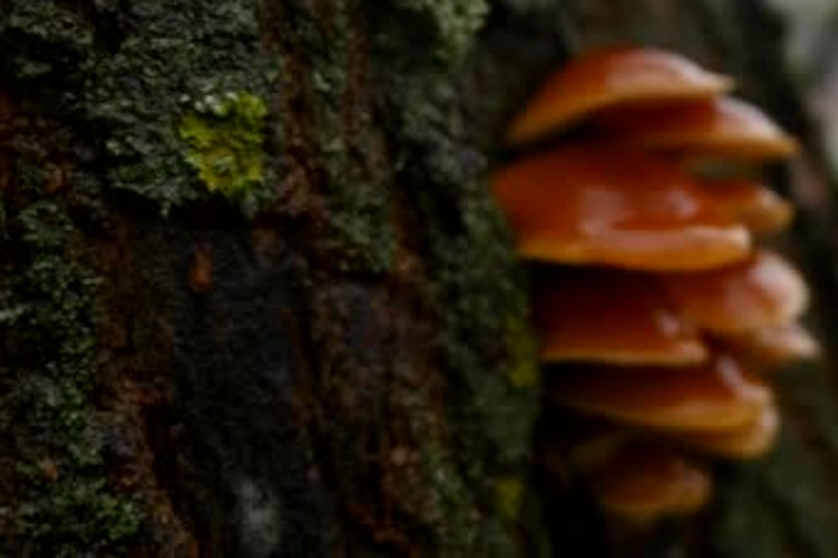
[request] Range to the mushroom cap near (616, 211)? (Unit: cm)
[reply] Roughly 29.8 cm from the viewpoint.
[request] Which would need a longer box to fit in, the mushroom cluster near (655, 275) or the mushroom cap near (616, 211)?
[reply] That would be the mushroom cluster.
[request] camera to the mushroom cluster near (655, 275) distance pls
(Unit: cm)
[reply] Estimated at 31.3 cm.
